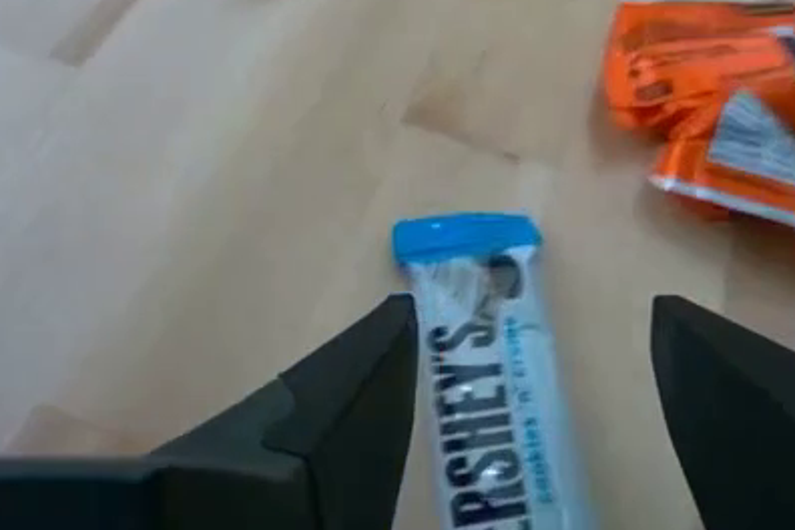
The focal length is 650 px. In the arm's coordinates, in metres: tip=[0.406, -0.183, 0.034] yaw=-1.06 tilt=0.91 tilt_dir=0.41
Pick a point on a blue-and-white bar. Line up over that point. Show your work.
Blue-and-white bar: pixel (492, 384)
Spot straight below the gripper: (512, 370)
Error right in the picture: about -0.004 m
Error up in the picture: about -0.003 m
Picture right, in the arm's axes = (cos(yaw), sin(yaw)) = (cos(-1.06), sin(-1.06)) = (0.489, -0.872)
Picture up, in the arm's axes = (-sin(yaw), cos(yaw)) = (0.872, 0.489)
Move = error right * picture right + error up * picture up = -0.004 * (0.489, -0.872) + (-0.003) * (0.872, 0.489) = (-0.005, 0.002) m
New position = tip + move = (0.406, -0.183) + (-0.005, 0.002) = (0.401, -0.181) m
Length of the move = sqrt((-0.005)^2 + 0.002^2) = 0.005 m
Already lined up (within 0.02 m)? 0.005 < 0.02, so yes
